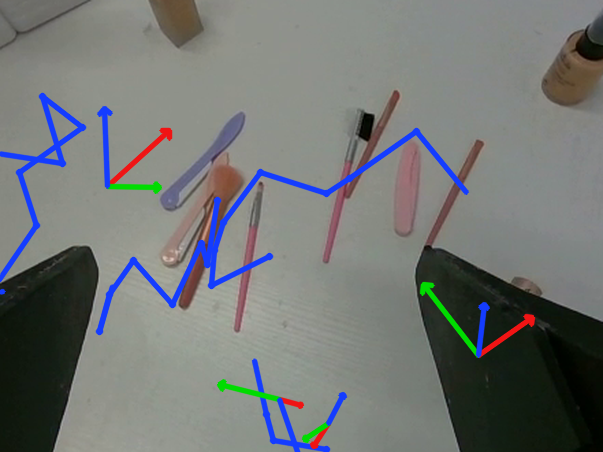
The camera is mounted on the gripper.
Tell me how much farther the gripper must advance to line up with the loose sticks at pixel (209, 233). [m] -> 0.164 m forward.
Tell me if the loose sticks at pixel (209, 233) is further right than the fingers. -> No
